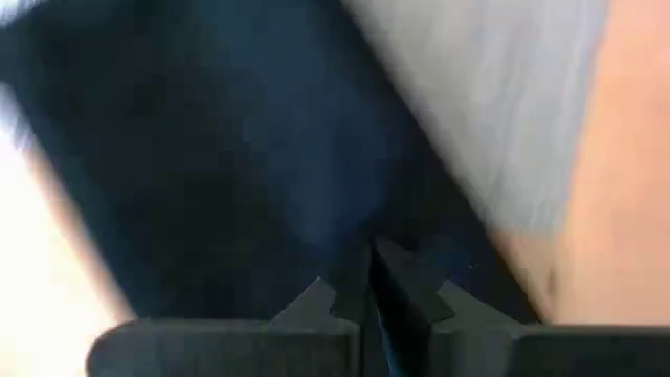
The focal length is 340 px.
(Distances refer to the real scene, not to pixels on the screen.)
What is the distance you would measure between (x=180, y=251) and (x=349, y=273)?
75 mm

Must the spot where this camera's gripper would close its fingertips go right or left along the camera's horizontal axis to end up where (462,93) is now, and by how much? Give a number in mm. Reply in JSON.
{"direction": "right", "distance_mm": 36}

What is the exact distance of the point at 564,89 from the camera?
0.412 feet

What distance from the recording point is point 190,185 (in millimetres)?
121

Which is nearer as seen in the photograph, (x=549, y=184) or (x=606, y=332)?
(x=606, y=332)

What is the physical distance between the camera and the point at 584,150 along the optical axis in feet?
0.418

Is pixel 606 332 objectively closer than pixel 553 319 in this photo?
Yes

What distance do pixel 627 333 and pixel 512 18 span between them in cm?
12.4

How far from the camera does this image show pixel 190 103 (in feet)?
0.392

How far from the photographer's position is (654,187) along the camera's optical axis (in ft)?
0.421

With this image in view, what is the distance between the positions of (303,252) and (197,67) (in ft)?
0.248

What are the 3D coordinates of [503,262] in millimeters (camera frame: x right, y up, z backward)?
(62, -26, -126)

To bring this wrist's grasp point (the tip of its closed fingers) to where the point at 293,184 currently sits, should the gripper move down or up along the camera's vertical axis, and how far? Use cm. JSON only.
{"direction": "up", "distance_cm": 2.2}

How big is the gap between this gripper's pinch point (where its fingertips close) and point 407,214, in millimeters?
23

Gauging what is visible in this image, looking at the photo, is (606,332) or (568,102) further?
(568,102)

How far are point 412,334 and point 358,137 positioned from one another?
0.238 feet

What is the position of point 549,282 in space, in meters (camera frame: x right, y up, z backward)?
(0.081, -0.035, -0.129)

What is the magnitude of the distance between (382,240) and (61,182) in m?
0.119

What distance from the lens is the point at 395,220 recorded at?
122 mm

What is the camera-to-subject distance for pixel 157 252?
123 millimetres

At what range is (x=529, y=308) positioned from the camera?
0.417 feet

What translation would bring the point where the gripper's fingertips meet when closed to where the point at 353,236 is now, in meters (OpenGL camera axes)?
(-0.005, 0.003, -0.012)

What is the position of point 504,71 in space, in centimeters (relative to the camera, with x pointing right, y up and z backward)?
(6.2, 4.5, -12.5)

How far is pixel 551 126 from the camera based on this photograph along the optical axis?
12.7 cm

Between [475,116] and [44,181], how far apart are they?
0.535 feet
